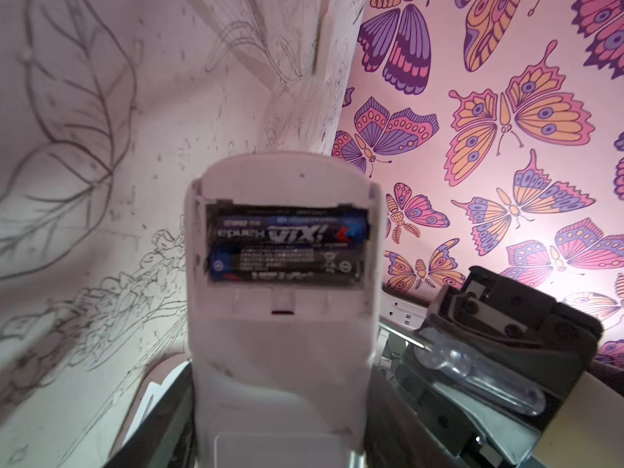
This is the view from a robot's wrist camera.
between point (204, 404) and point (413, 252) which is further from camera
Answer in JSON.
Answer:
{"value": "point (413, 252)"}
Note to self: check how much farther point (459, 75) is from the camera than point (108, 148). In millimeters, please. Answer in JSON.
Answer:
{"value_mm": 485}
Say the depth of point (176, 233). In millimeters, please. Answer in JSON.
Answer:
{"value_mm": 113}
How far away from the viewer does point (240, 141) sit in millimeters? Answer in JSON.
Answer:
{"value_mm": 150}
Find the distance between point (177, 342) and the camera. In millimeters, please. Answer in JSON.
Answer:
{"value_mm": 144}
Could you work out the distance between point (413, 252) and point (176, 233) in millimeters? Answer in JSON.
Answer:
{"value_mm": 767}
